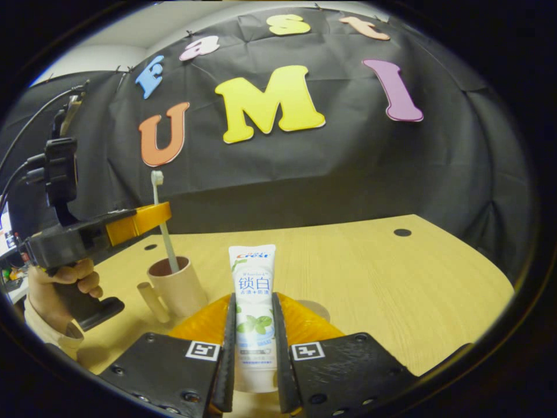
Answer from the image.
Of the two, the toothpaste at column 253, row 302 and the cup at column 177, row 285, which one is farther back? Answer in a sentence.
Answer:
Between the cup at column 177, row 285 and the toothpaste at column 253, row 302, the one that lies farther from the camera is the cup.
Depth comparison between the toothbrush at column 170, row 251 and the spot at column 267, row 116: which is farther? Answer in a sentence.
Answer:
Out of the toothbrush at column 170, row 251 and the spot at column 267, row 116, the one further from the camera is the spot at column 267, row 116.
Guess how far the spot at column 291, row 176 is from the lens. Answer in a sentence.
Answer:
From the lens, the spot at column 291, row 176 is about 55.7 centimeters away.
The spot at column 338, row 252 closer than the spot at column 407, row 209? (yes/no)
Answer:
yes
depth from camera for the spot at column 353, row 103
Answer in a sentence.
Answer:
The estimated depth of the spot at column 353, row 103 from the camera is 45.5 centimeters.
How far does the spot at column 321, row 193 lie from the point of view of this shot? Answer in a sentence.
Answer:
Relative to the camera, the spot at column 321, row 193 sits at a depth of 55.9 centimeters.
Tell me if the spot at column 288, row 205 is beyond 40 centimeters from the camera. (yes/no)
Answer:
yes
